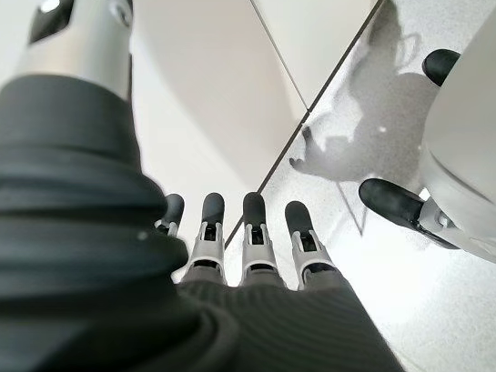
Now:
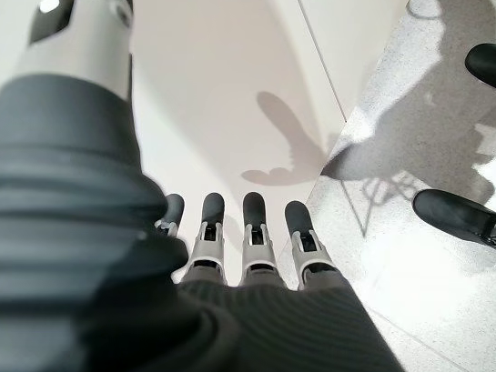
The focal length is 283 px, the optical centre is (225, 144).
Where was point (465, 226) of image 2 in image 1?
[399, 212]
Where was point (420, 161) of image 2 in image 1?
[370, 152]
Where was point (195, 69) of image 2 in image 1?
[139, 36]
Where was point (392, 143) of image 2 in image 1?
[349, 134]
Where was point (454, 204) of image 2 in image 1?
[392, 192]
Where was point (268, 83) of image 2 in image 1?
[218, 60]
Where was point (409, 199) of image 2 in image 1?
[357, 186]
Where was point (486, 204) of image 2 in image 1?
[420, 194]
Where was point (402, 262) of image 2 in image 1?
[343, 240]
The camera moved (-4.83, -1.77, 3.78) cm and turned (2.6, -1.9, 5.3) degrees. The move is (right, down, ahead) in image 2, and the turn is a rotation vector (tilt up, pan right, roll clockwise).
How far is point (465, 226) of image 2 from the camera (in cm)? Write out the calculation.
In image 1: (399, 212)
Lens distortion: too large to triangulate
Depth by eye ≈ 50.1 cm
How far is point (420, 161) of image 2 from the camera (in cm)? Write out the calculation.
In image 1: (370, 152)
Lens distortion: too large to triangulate
Depth by eye ≈ 56.8 cm
